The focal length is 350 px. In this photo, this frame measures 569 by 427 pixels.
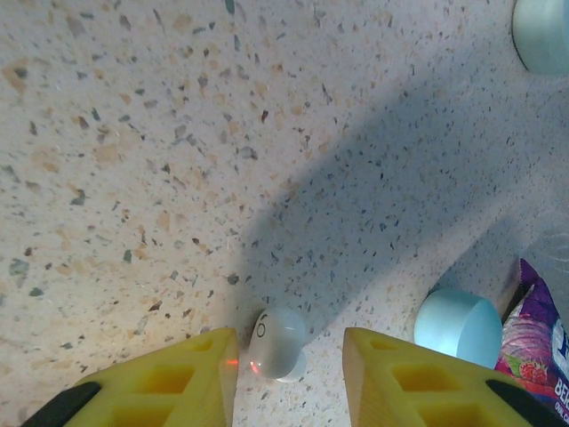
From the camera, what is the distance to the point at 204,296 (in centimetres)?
9.7

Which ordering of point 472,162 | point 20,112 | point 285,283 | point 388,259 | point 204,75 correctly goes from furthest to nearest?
point 472,162, point 388,259, point 285,283, point 204,75, point 20,112

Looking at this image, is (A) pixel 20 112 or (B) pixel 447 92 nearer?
(A) pixel 20 112

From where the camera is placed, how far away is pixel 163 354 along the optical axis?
0.244 ft

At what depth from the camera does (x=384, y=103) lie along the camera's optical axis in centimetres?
13.4

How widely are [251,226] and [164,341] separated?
0.039 meters

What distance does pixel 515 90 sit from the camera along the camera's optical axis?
20.8cm

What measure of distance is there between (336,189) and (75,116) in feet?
0.268

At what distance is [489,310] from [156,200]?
160 mm

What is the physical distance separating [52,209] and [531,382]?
26.8 cm

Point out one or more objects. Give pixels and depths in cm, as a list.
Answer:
- speckled bench [133, 133]: 7.9 cm
- purple packet [533, 347]: 22.0 cm
- white earbud [276, 346]: 9.4 cm

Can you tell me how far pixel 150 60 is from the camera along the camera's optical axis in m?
0.079

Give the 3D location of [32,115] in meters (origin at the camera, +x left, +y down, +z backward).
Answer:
(0.050, -0.020, -0.067)

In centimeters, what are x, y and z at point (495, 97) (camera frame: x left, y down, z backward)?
(-11.7, -6.7, -19.3)

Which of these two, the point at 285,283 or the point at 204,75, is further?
the point at 285,283

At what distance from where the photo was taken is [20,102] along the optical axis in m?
0.066

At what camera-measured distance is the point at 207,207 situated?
0.094m

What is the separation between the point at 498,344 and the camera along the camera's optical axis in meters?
0.177
